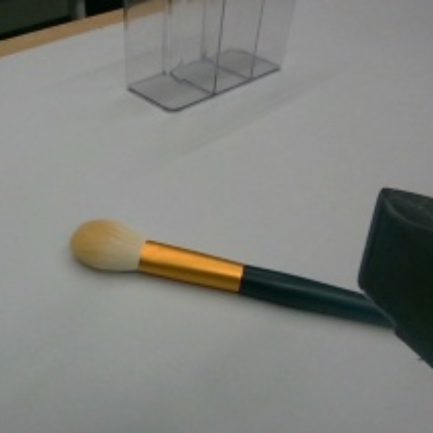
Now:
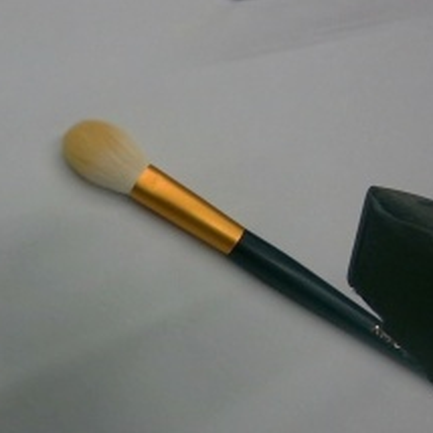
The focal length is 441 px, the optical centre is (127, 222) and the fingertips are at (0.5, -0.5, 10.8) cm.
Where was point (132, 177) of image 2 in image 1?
[135, 253]
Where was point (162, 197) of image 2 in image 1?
[166, 262]
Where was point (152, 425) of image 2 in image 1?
out of view
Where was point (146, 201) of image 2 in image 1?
[153, 270]
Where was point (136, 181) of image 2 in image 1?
[140, 255]
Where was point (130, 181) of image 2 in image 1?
[134, 257]
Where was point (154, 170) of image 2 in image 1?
[153, 244]
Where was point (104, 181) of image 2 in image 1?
[113, 264]
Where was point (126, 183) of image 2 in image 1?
[132, 260]
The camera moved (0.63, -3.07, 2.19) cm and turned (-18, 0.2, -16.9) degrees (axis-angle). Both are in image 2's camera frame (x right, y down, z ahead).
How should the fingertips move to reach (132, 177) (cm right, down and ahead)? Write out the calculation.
In image 1: (135, 253)
Lens distortion: small
With the camera's turn undone = (135, 253) rotated by (18, -0.2, 16.9) degrees = (145, 115)
Parallax in y = 115 − 177 = -62 px
Pixels from centre = 115 − 222 = -107 px
Depth = (focal length × move down − pixels from centre × move ahead) / parallax = (441 × (-3.07) − (-107) × 2.19) / (-62) = (-1353.87 − (-234.33)) / (-62) = -1119.54 / (-62) = 18.1 cm
Right of the camera = (x − centre x) × depth / focal length = (132 − 127) × 18.1 / 441 = 0.2 cm
Down from the camera = (y − centre y) × depth / focal length = (177 − 222) × 18.1 / 441 = -1.8 cm
Offset = (right, down, depth) − fingertips = (0.2, -1.8, 18.1) − (0.5, -0.5, 10.8) = (-0.3, -1.3, 7.3) cm
Between the fingers? no
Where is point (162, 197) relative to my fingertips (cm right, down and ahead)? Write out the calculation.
In image 1: (166, 262)
Lens distortion: small
With the camera's turn undone = (166, 262) rotated by (18, -0.2, 16.9) degrees = (172, 133)
Parallax in y = 133 − 197 = -64 px
Pixels from centre = 133 − 222 = -89 px
Depth = (focal length × move down − pixels from centre × move ahead) / parallax = (441 × (-3.07) − (-89) × 2.19) / (-64) = (-1353.87 − (-194.91)) / (-64) = -1158.96 / (-64) = 18.1 cm
Right of the camera = (x − centre x) × depth / focal length = (162 − 127) × 18.1 / 441 = 1.4 cm
Down from the camera = (y − centre y) × depth / focal length = (197 − 222) × 18.1 / 441 = -1.0 cm
Offset = (right, down, depth) − fingertips = (1.4, -1.0, 18.1) − (0.5, -0.5, 10.8) = (0.9, -0.5, 7.3) cm
Between the fingers? no
